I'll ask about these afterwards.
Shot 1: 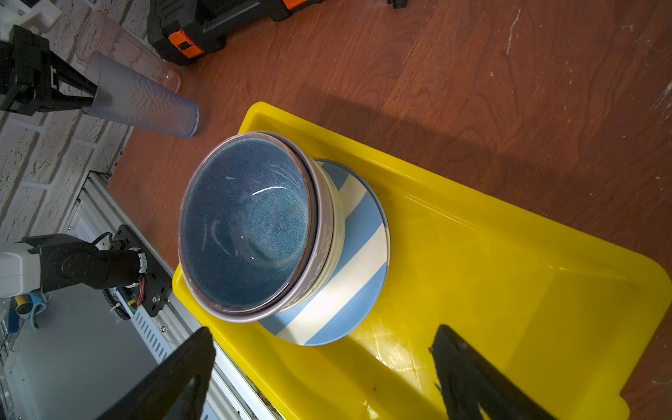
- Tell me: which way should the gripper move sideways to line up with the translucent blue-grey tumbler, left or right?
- Left.
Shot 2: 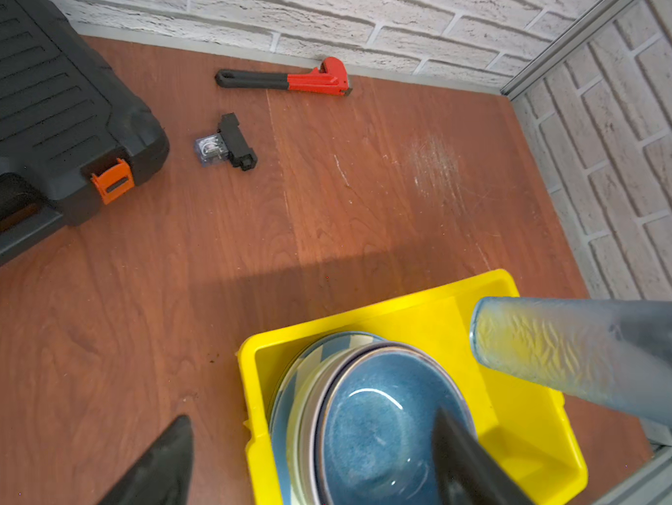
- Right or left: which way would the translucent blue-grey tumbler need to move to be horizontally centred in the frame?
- Left.
